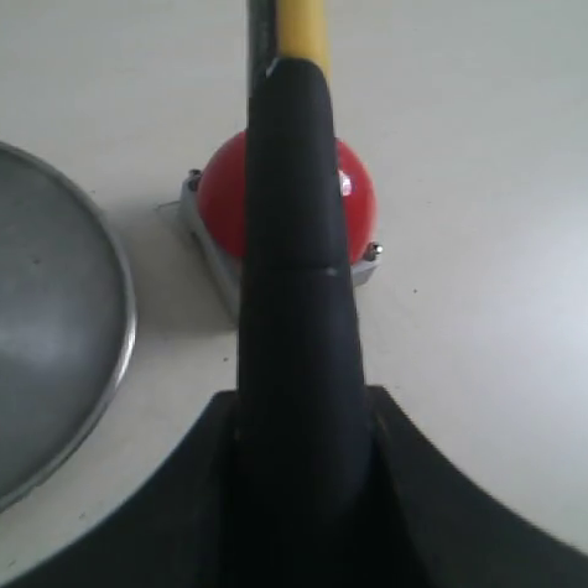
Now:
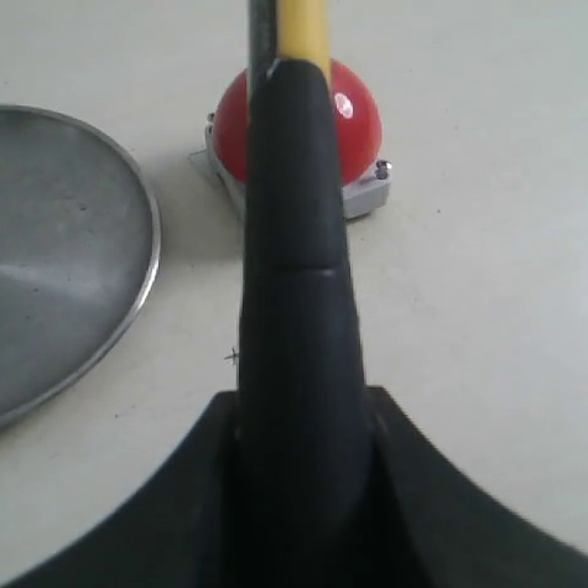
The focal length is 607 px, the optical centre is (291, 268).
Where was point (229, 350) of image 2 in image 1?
hidden
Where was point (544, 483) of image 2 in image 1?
out of view
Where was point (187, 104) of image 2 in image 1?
[154, 144]
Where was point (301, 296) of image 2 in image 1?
moved
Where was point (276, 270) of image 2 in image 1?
moved
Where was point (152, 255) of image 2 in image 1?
[127, 323]
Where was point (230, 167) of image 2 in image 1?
[219, 236]
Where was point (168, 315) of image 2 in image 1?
[138, 393]
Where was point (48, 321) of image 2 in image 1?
out of view
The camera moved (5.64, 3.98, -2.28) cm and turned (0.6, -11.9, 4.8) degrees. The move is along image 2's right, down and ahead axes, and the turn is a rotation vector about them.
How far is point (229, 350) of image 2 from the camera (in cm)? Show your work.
Match in image 1: hidden, so can't triangulate
Depth by eye ≈ 30.1 cm
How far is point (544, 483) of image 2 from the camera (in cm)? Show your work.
Match in image 1: out of view, so can't triangulate
Depth by eye ≈ 27.3 cm
